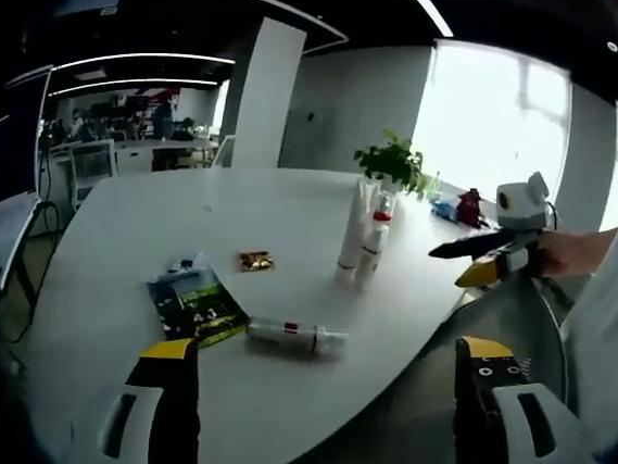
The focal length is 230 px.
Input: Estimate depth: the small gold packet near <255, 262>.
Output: 417 millimeters
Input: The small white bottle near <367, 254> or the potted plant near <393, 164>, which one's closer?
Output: the small white bottle
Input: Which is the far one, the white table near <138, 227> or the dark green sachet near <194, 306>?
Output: the white table
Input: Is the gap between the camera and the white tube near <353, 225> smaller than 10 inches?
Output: no
